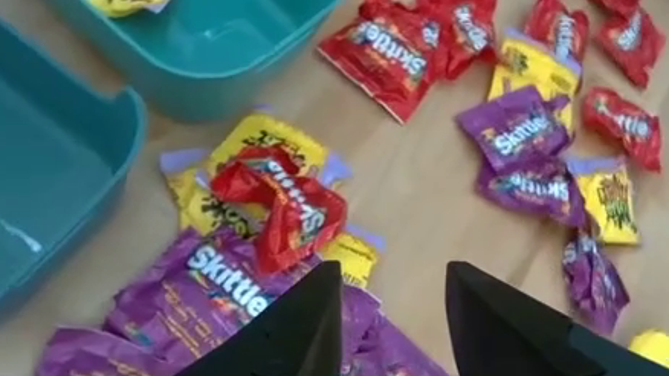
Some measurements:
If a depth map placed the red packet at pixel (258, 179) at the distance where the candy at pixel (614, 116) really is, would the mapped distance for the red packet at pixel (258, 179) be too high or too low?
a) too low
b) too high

b

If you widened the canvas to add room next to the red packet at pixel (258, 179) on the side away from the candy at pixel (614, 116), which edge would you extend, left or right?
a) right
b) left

b

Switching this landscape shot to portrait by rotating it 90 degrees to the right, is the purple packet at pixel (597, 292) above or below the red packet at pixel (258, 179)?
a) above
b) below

b

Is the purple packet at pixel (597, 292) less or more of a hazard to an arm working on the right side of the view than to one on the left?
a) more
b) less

a

